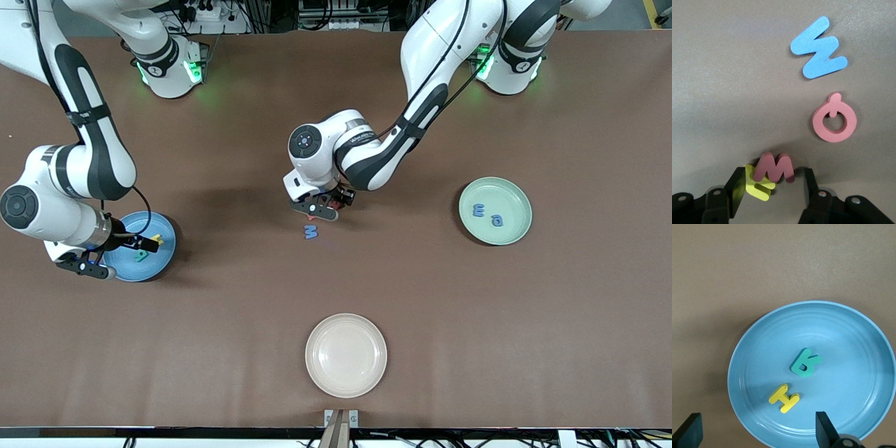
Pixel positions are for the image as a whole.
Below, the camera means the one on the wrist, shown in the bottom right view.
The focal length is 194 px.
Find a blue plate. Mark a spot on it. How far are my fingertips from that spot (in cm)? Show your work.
Where the fingertips would meet: at (759, 414), depth ≈ 16.4 cm
Blue plate: at (851, 353), depth ≈ 23.4 cm
Forward = object depth − fingertip depth = 23.4 − 16.4 = 7.0 cm
Right of the fingertips ≈ 10.7 cm
Down from the fingertips ≈ -4.8 cm
Straight-line distance = √(forward² + right² + down²) = √(7.0² + 10.7² + (-4.8)²) = 13.7 cm
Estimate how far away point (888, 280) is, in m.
0.22
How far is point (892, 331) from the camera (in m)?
0.23
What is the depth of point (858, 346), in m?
0.23
